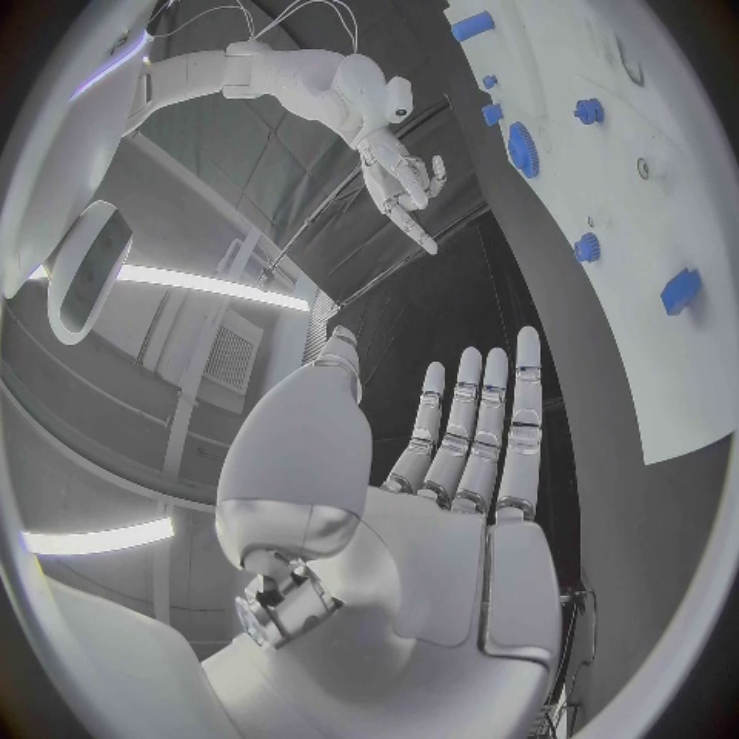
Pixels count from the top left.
distance from camera to the surface at (203, 397)? Use m. Roughly is fine.
1.7m
camera to the surface at (200, 471) distance pls
Use m. Roughly is fine.
1.7m
Which of these is closer to the viewer: the surface at (287, 322) or the surface at (227, 162)?
the surface at (227, 162)
How far from the camera would you say the surface at (247, 356) is? Use m. Roughly is fine.
2.1m
